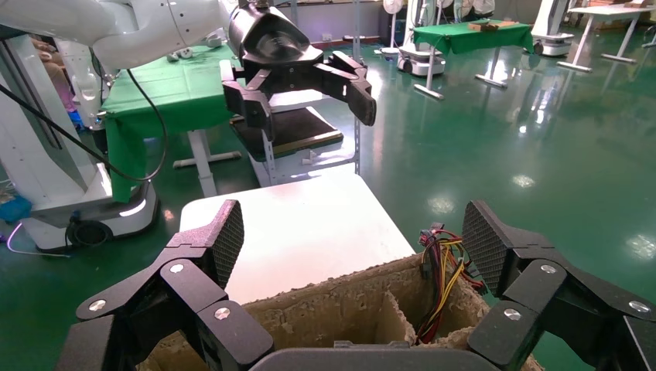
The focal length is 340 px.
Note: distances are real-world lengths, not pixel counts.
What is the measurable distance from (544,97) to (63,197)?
14.397 feet

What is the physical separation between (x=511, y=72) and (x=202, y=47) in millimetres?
4169

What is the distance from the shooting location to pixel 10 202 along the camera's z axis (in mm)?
1559

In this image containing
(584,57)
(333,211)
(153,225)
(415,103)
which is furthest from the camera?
(584,57)

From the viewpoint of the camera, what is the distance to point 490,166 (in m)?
2.52

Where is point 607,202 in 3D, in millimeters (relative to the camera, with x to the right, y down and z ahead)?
(1739, 84, 2096)

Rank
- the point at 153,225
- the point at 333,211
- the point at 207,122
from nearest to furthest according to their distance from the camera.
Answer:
the point at 333,211
the point at 207,122
the point at 153,225

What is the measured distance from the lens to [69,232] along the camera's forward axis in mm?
1701

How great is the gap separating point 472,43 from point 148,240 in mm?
3355

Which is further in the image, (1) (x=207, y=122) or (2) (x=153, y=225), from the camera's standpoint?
(2) (x=153, y=225)

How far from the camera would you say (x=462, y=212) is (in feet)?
6.78

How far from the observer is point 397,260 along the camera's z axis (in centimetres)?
47.1

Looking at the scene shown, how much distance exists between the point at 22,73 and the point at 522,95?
4.24m

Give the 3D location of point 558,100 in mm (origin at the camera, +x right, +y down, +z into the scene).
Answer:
(2491, -980, 3658)

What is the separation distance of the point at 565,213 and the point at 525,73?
10.676 ft

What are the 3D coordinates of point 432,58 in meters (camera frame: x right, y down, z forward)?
(1.149, -1.485, 3.801)

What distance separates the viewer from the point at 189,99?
1.30 metres

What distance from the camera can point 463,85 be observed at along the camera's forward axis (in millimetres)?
4166

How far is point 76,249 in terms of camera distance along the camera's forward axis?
1.85m

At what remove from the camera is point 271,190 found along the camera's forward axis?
1116mm

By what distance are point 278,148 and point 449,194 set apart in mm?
1174

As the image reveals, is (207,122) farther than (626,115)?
No

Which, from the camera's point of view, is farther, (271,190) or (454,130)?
(454,130)
